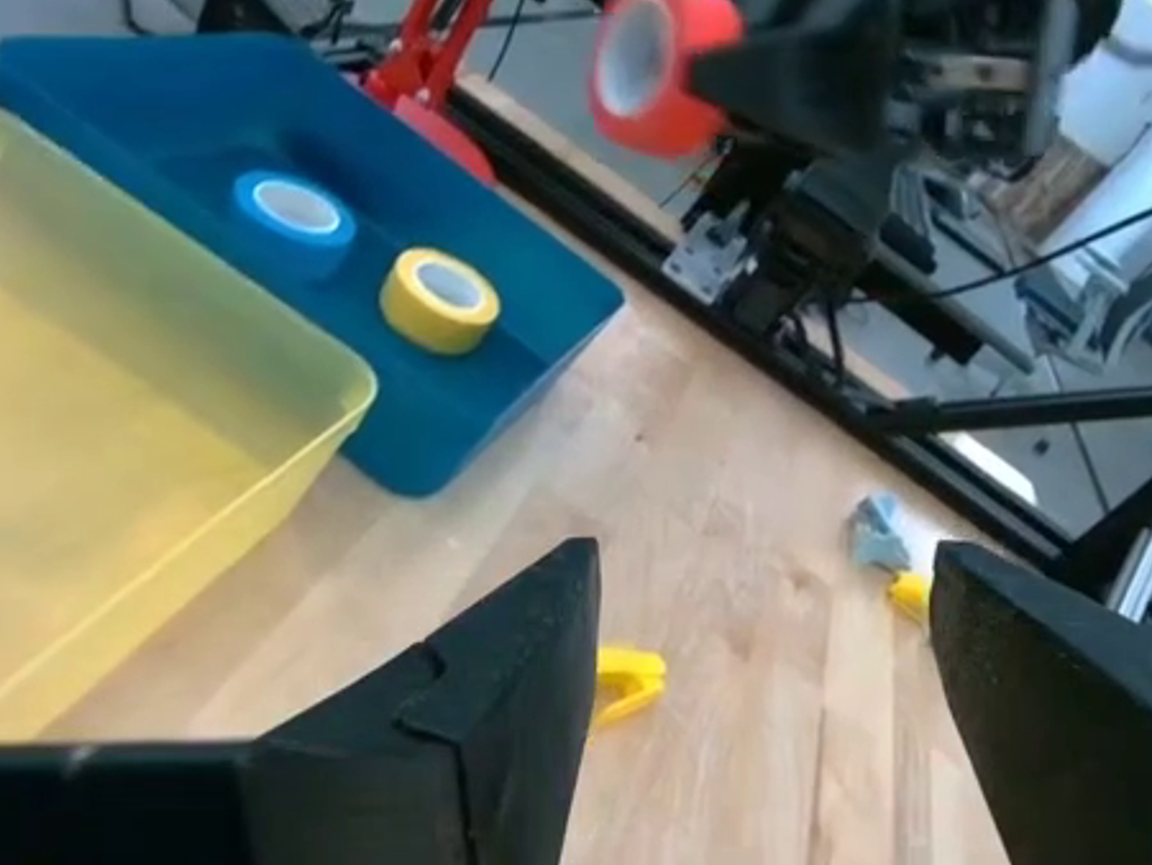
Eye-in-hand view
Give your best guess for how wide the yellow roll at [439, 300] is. 0.060 meters.
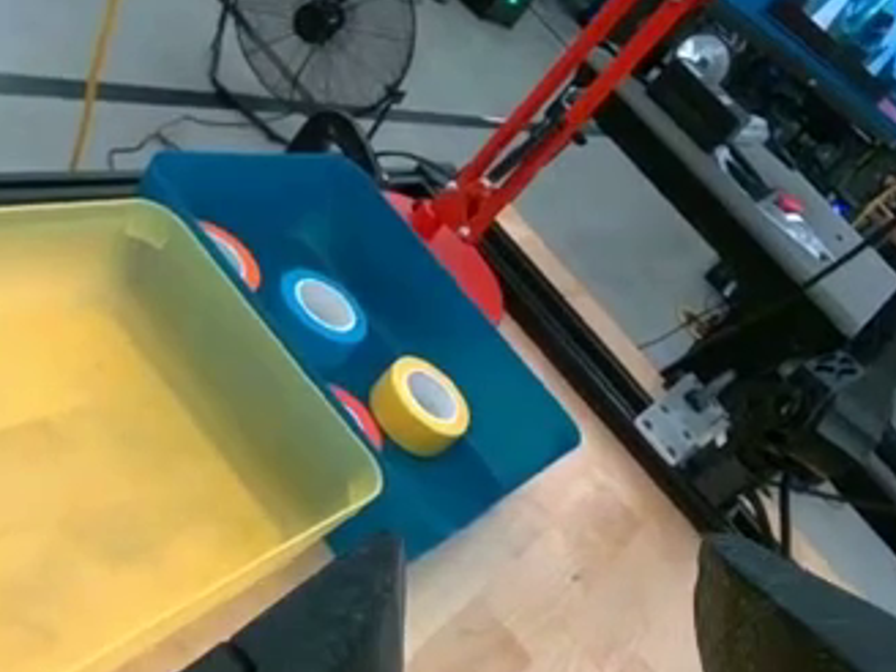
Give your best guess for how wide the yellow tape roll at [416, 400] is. 0.058 meters.
